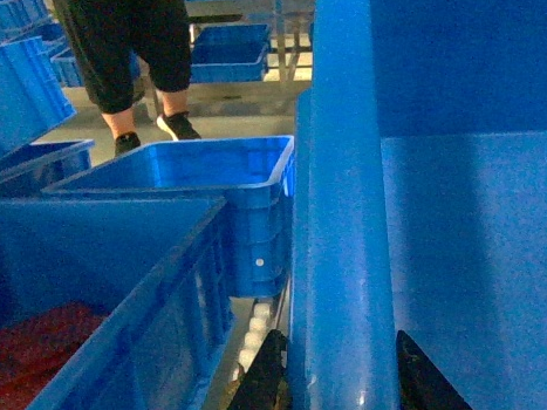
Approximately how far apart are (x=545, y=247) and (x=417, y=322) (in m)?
0.08

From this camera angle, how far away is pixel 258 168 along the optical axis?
99.2 centimetres

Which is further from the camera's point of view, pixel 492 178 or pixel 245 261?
pixel 245 261

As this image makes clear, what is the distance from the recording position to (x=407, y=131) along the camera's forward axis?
0.974 ft

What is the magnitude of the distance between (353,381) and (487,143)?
252mm

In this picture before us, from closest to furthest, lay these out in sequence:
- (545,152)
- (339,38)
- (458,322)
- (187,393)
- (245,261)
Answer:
(339,38) → (458,322) → (545,152) → (187,393) → (245,261)

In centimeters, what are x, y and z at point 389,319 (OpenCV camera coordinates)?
(2.1, 2.1, 8.3)

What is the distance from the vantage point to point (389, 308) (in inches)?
3.26

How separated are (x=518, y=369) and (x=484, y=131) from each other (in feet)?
0.48

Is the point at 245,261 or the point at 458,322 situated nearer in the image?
the point at 458,322

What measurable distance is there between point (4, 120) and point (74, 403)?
0.75 m

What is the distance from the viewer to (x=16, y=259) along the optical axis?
2.072 feet

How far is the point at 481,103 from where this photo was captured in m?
0.28

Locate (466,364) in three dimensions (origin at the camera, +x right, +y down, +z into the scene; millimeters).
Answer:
(95, 78, 221)

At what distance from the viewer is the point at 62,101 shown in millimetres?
995

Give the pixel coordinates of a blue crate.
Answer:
[75, 337]

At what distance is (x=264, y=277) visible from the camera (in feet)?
2.08

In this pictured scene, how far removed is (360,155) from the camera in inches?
3.89
